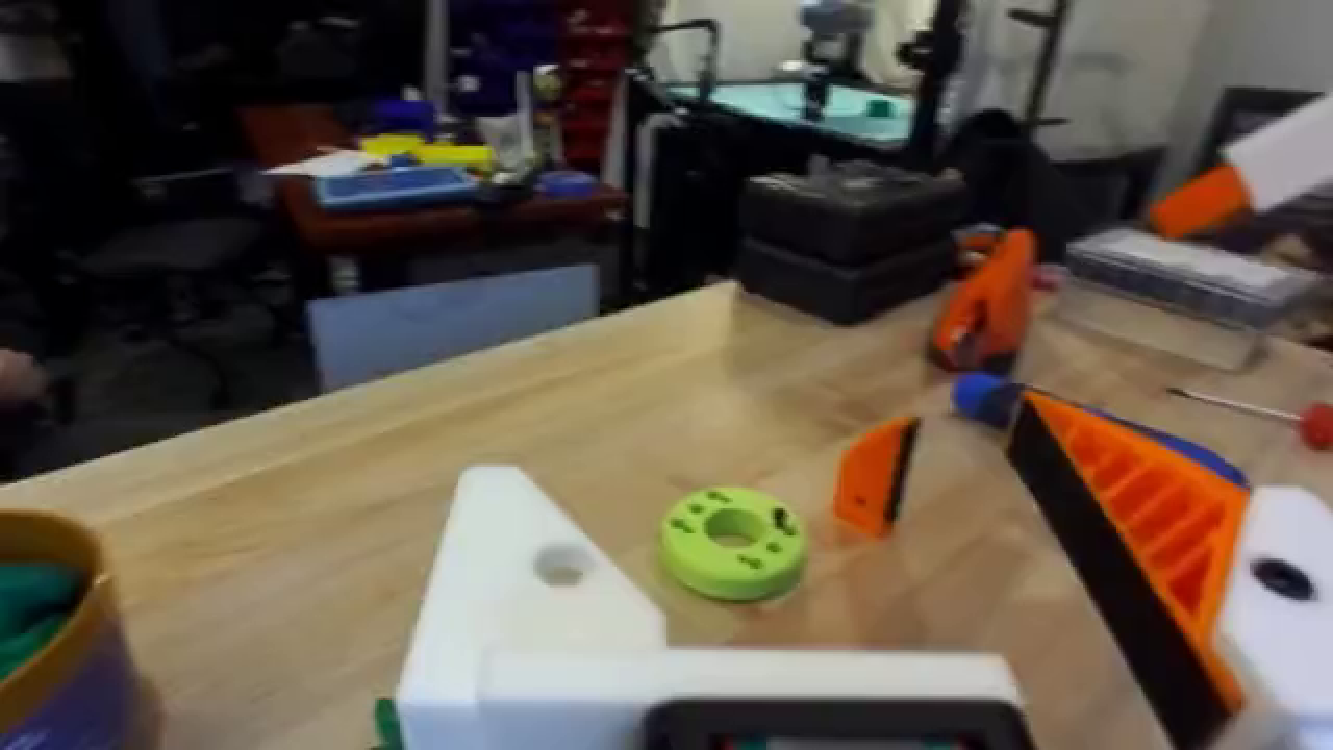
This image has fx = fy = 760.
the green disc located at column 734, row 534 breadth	3.4 in
